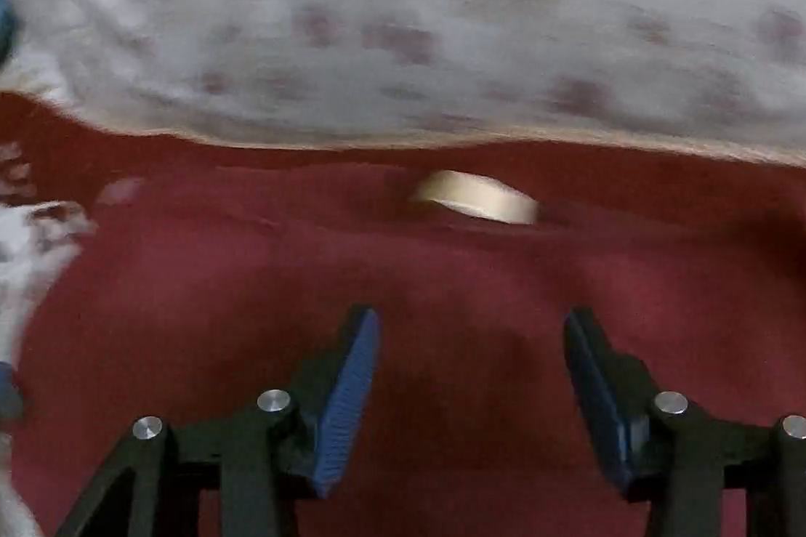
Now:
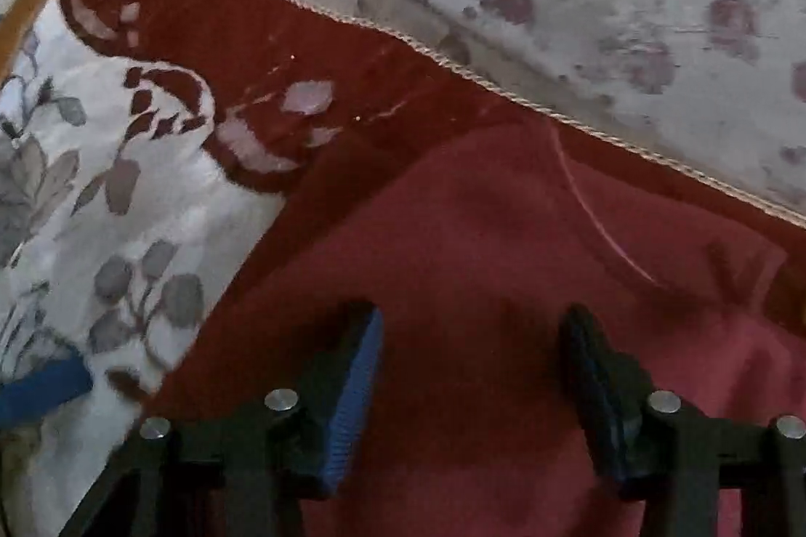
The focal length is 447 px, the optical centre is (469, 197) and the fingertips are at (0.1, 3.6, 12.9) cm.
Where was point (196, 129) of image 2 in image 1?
[77, 238]
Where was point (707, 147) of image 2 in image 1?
[349, 120]
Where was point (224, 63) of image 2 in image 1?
[82, 188]
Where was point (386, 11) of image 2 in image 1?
[169, 120]
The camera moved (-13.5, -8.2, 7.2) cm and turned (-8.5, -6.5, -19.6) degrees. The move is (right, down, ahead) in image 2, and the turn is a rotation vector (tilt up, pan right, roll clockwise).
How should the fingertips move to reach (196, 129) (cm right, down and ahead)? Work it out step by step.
Same point in image 1: (77, 238)
Lens distortion: too large to triangulate
Estimated depth ≈ 23.7 cm
Right of the camera ≈ -16.9 cm
Down from the camera ≈ -4.2 cm
From the fingertips = (right, down, depth) - fingertips = (-16.9, -4.2, 23.7) - (0.1, 3.6, 12.9) = (-17.0, -7.8, 10.8) cm
Between the fingers? no
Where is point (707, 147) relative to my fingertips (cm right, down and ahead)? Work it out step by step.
Same point in image 1: (349, 120)
Lens distortion: too large to triangulate
Estimated depth ≈ 19.8 cm
Right of the camera ≈ 11.8 cm
Down from the camera ≈ -2.4 cm
From the fingertips = (right, down, depth) - fingertips = (11.8, -2.4, 19.8) - (0.1, 3.6, 12.9) = (11.7, -6.0, 6.9) cm
Between the fingers? no
